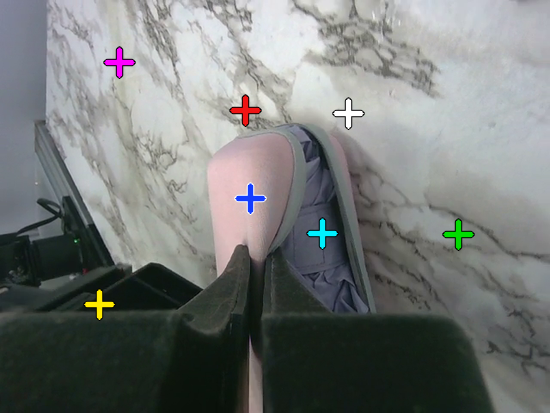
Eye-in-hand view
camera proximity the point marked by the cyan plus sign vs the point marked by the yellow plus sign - The point marked by the cyan plus sign.
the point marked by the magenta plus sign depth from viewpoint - 340 mm.
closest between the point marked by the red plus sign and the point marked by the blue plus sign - The point marked by the blue plus sign.
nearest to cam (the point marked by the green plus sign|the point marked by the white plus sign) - The point marked by the green plus sign.
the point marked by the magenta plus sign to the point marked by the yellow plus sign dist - 265 mm.
